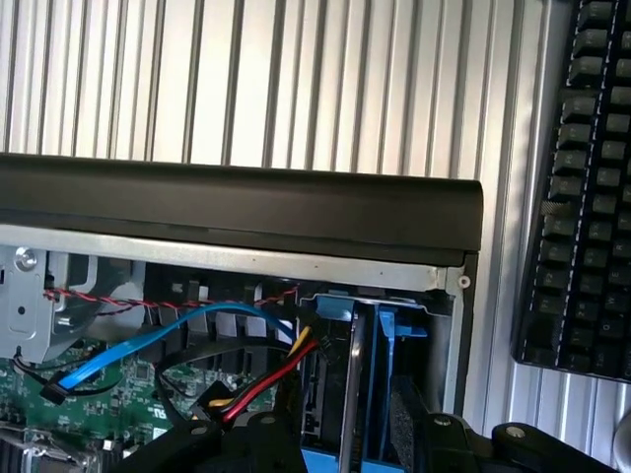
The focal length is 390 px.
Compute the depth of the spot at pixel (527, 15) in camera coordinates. Roughly 12.3 in
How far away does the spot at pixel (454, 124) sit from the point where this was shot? Roughly 12.7 in
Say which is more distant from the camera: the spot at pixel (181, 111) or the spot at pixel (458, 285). The spot at pixel (181, 111)
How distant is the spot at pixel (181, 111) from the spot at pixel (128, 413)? Roughly 11.2 in
